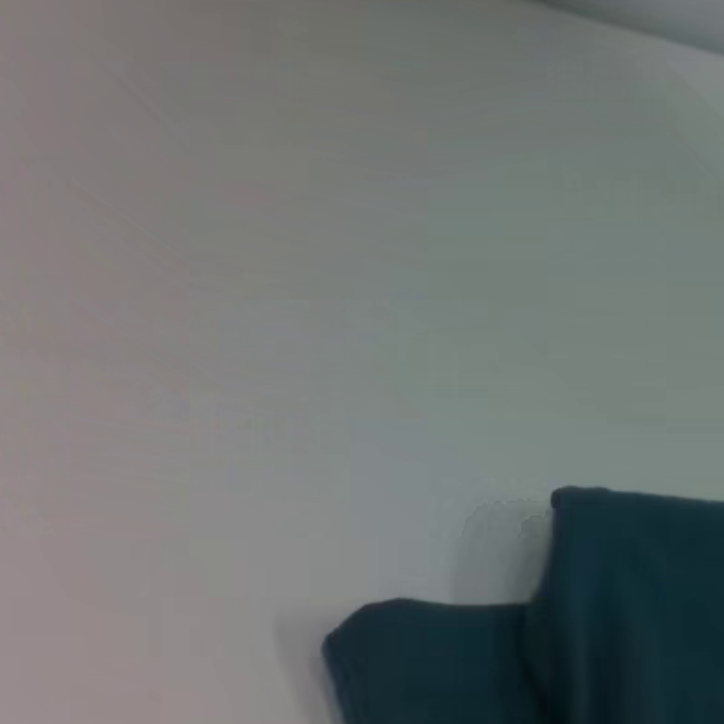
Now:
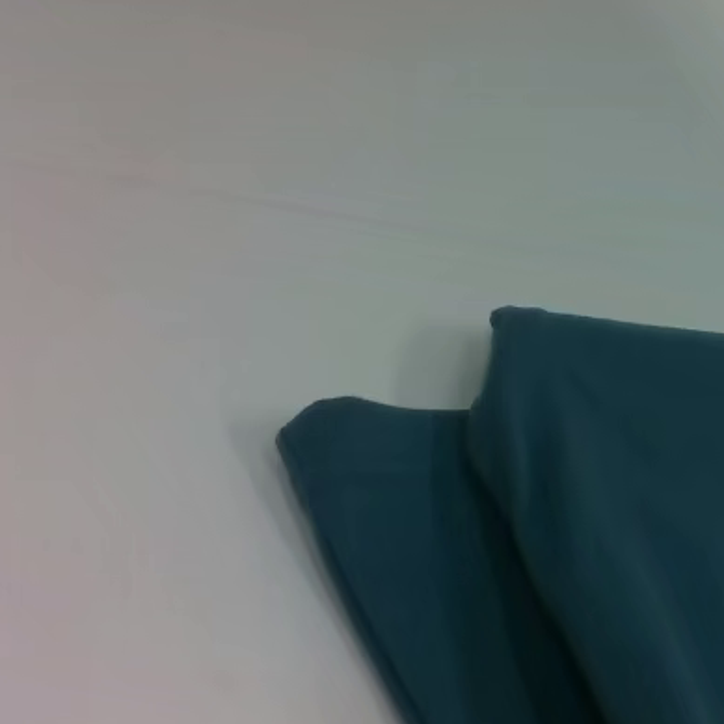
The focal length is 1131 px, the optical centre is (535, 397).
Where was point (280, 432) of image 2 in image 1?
[326, 640]
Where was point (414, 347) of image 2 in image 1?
[470, 533]
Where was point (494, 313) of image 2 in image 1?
[554, 493]
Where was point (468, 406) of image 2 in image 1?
[526, 600]
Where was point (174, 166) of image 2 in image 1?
[230, 346]
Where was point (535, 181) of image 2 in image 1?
[597, 343]
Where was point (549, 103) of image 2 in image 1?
[612, 259]
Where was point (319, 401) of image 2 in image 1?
[367, 605]
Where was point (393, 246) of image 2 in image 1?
[450, 421]
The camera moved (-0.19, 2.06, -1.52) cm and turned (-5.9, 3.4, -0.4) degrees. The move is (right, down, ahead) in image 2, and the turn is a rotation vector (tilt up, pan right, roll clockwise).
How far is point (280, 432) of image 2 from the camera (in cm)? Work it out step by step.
In image 1: (326, 640)
Lens distortion: small
Corrected for the turn = (326, 640) rotated by (5.9, -3.4, 0.4) degrees = (258, 521)
Parallax in y = 521 - 432 = 89 px
Pixels from centre = 521 - 397 = 124 px
Depth = (focal length · move down - pixels from centre · move ahead) / parallax = (1131 · 2.06 - 124 · (-1.52)) / 89 = (2329.86 - (-188.48)) / 89 = 2518.34 / 89 = 28.3 cm
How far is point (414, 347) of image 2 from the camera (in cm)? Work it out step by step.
In image 1: (470, 533)
Lens distortion: small
Corrected for the turn = (470, 533) rotated by (5.9, -3.4, 0.4) degrees = (402, 416)
Parallax in y = 416 - 347 = 69 px
Pixels from centre = 416 - 397 = 19 px
Depth = (focal length · move down - pixels from centre · move ahead) / parallax = (1131 · 2.06 - 19 · (-1.52)) / 69 = (2329.86 - (-28.88)) / 69 = 2358.74 / 69 = 34.2 cm
